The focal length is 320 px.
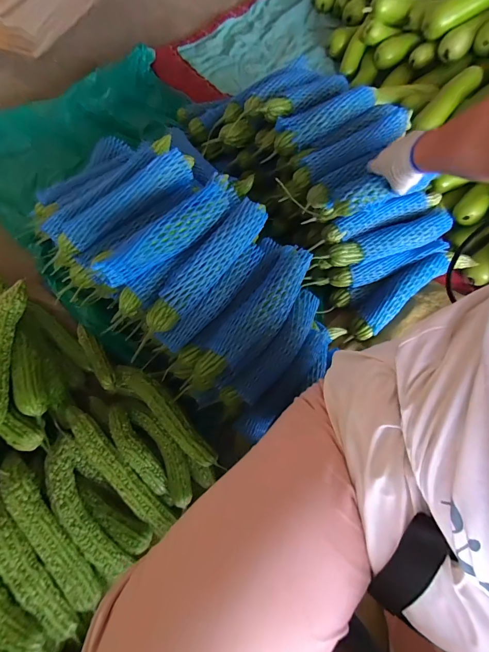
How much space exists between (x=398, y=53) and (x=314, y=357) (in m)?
0.942

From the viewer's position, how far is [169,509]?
575 mm

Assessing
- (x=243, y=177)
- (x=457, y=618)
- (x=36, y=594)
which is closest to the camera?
(x=457, y=618)

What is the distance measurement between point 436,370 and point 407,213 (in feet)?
1.802

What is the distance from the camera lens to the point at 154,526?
553 mm

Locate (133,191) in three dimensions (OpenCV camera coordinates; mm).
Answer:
(-186, -226, 538)

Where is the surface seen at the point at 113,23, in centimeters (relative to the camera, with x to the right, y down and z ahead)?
(-44.8, -103.6, 110.4)

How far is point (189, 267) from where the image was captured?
1.597 feet

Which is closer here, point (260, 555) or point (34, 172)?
point (260, 555)

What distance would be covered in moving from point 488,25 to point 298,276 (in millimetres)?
911

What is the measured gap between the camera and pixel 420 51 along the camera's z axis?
89.2cm

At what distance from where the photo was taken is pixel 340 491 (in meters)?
0.316

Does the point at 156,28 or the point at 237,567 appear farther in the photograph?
the point at 156,28

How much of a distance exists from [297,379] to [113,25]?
4.447 ft

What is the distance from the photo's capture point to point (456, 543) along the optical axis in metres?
0.228

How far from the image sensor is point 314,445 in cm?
34.8

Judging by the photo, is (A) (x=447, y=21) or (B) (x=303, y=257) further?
(A) (x=447, y=21)

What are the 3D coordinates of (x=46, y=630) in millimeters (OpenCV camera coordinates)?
(-275, 423, 447)

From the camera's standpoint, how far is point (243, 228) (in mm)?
520

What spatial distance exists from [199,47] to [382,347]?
112.6 cm

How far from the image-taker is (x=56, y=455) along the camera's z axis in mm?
537

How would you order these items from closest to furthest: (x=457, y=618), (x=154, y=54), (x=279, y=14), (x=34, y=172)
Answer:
(x=457, y=618)
(x=34, y=172)
(x=154, y=54)
(x=279, y=14)

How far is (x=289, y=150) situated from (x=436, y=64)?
1.979 ft
